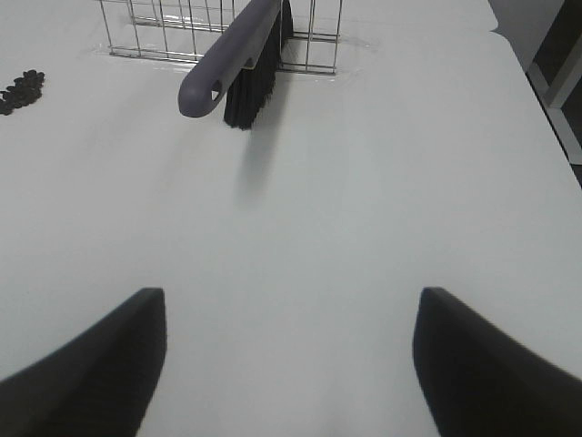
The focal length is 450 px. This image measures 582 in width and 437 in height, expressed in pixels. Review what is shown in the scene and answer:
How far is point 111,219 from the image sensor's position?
42.1 centimetres

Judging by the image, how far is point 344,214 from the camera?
1.432 feet

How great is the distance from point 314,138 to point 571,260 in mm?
274

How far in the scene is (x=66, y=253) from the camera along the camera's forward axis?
39.6 cm

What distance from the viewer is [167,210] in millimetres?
431

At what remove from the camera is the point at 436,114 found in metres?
0.547

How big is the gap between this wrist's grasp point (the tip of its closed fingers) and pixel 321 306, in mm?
257

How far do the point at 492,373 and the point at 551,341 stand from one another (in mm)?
328

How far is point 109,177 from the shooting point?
455 mm

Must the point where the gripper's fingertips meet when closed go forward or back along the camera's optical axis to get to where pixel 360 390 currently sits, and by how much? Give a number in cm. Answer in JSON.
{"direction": "forward", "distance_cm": 20.7}

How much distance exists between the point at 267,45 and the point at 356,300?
317mm

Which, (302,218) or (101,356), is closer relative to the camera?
(101,356)

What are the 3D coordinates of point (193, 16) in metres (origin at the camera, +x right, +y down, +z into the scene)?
(-0.143, -0.272, 0.671)

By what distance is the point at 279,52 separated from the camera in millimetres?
590

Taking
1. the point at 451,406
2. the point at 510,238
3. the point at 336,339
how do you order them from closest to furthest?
1. the point at 451,406
2. the point at 336,339
3. the point at 510,238

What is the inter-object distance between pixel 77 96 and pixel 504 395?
56.1 cm

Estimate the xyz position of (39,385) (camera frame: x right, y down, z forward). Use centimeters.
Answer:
(-4.0, 2.9, 7.2)

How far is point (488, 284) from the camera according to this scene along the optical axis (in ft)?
1.282

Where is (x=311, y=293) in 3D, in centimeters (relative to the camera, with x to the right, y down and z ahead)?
(1.7, 7.5, 37.8)

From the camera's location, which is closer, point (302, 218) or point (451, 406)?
point (451, 406)

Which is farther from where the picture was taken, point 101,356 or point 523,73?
point 523,73

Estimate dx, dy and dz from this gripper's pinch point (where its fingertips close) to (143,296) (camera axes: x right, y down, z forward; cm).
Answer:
(-3.5, -0.9, -1.2)

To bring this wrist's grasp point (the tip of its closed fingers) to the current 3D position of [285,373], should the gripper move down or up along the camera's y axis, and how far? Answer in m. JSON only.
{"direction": "down", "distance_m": 0.094}

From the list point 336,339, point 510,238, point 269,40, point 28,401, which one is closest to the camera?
point 28,401

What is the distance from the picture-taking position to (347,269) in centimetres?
39.5

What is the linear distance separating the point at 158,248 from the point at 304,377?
16.8 centimetres

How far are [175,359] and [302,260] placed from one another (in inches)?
5.14
